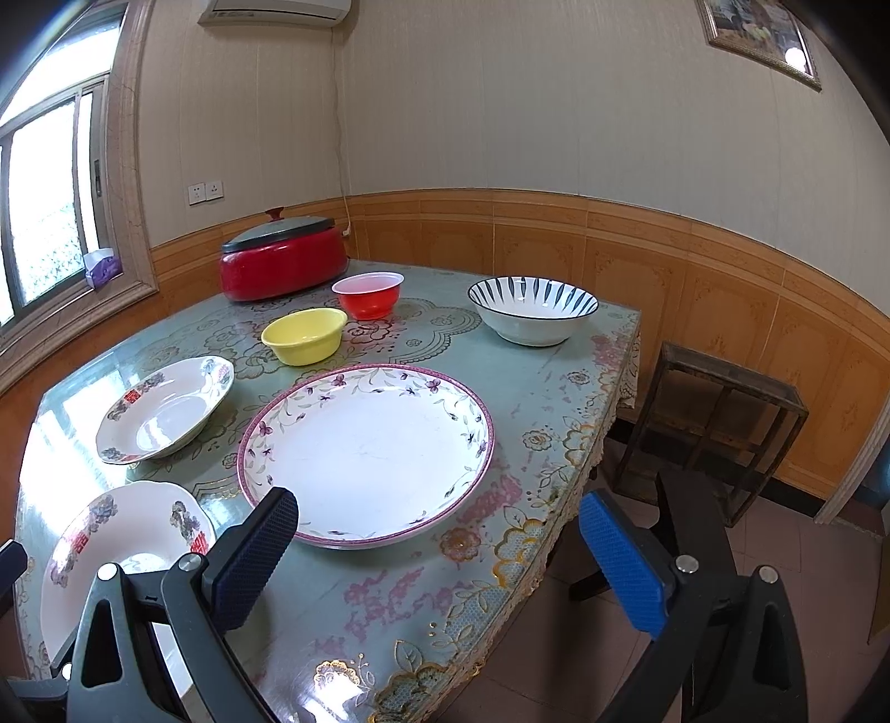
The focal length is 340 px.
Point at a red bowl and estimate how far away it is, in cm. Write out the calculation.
Location: (369, 297)
Edge pixels: (339, 301), (399, 291)
Size in pixels = sqrt((399 - 339)**2 + (301 - 291)**2) = 61 px
Real size ~ 9.5 cm
Distance = focal length * real size / size in pixels = 340 * 9.5 / 61 = 53.0 cm
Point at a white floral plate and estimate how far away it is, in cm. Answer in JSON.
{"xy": [378, 450], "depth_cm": 28.0}
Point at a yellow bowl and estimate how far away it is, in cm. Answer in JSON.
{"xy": [320, 340], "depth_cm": 39.1}
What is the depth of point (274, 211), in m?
0.682
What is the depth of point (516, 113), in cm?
100.1
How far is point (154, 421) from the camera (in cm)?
30.9
